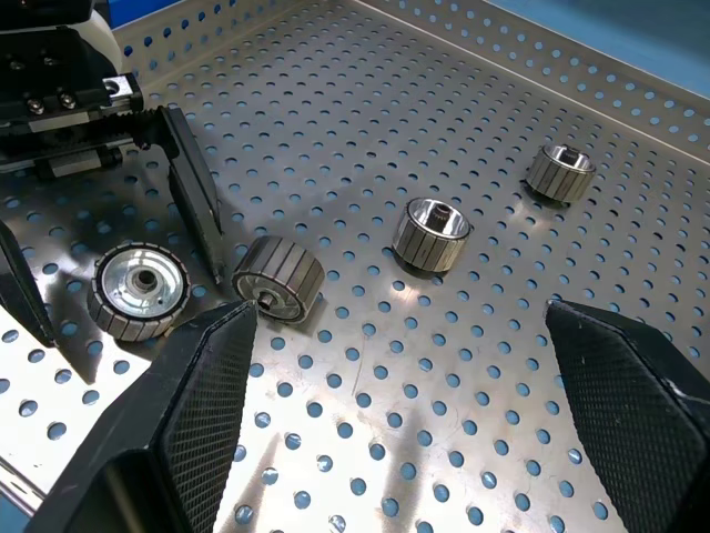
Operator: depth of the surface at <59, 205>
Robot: approximately 21.8 centimeters
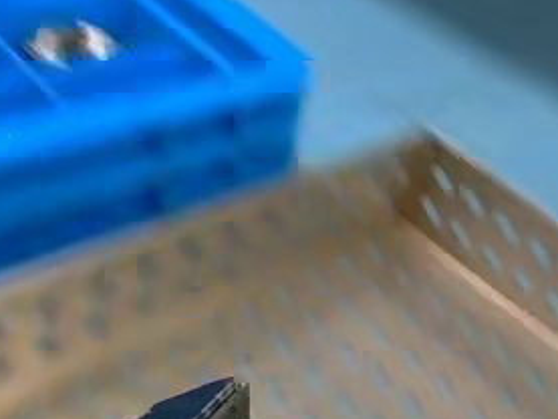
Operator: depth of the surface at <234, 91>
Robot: approximately 25.1 centimeters
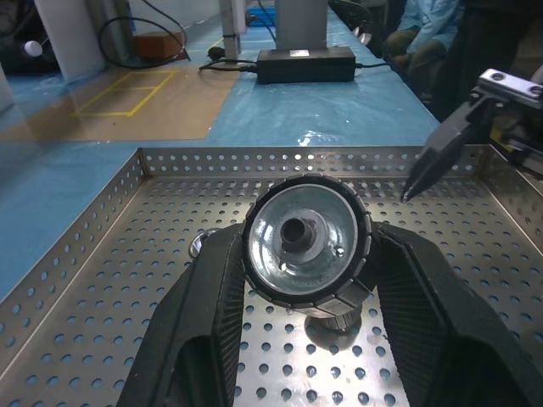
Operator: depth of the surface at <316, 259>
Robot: approximately 9.5 centimeters
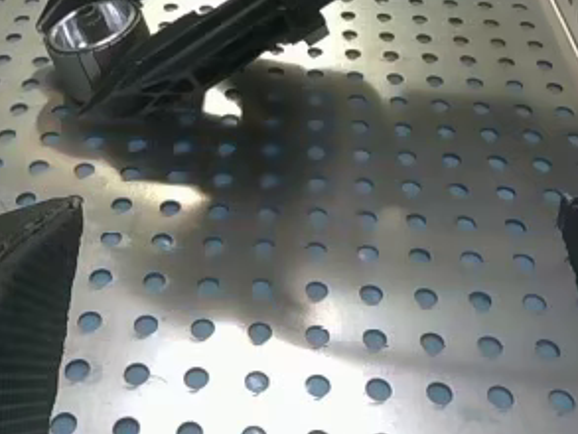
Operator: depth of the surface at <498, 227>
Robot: approximately 23.9 centimeters
